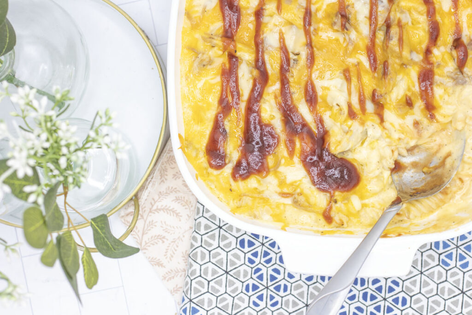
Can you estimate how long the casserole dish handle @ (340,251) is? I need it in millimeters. 89
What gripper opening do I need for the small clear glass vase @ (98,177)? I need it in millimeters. 63
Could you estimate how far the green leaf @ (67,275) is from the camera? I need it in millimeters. 287
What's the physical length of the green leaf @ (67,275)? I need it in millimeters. 35
